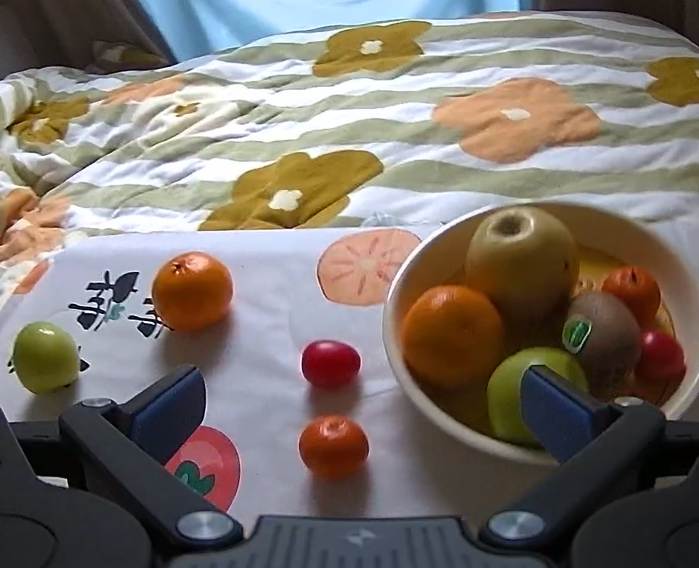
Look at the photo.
Report the depth value at the kiwi at pixel (x=601, y=332). Answer in millimetres. Tell me briefly.
Looks like 256 mm.
Quick one: the spot at (x=408, y=484) nearer the lens than the spot at (x=325, y=171)? Answer yes or no.
Yes.
How far from the kiwi at pixel (x=601, y=332) is the bowl at pixel (x=697, y=300)? Answer in millimetres. Tell me briefly.
Just about 82 mm.
Let me know the depth of the bowl at pixel (x=697, y=300). Answer in millimetres. Tell me briefly.
272 mm.
Which lies at the greater depth: the spot at (x=132, y=11) or the spot at (x=139, y=168)? Answer in a sentence.
The spot at (x=132, y=11) is the more distant one.
Farther one, the spot at (x=617, y=104) or the spot at (x=19, y=542)? Answer in a sentence.
It would be the spot at (x=617, y=104).
